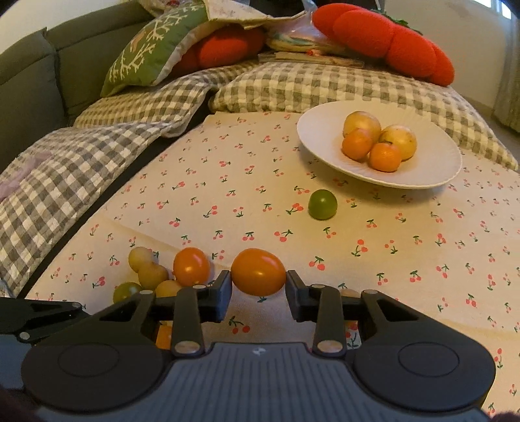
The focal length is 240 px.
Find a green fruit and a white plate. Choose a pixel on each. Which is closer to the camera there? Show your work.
Green fruit: pixel (322, 204), depth ~ 21.6 cm
White plate: pixel (325, 143), depth ~ 27.7 cm
Compare the depths: 21.6 < 27.7
Answer: green fruit
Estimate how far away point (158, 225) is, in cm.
25.1
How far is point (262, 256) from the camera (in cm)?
14.5
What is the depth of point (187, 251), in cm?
19.0
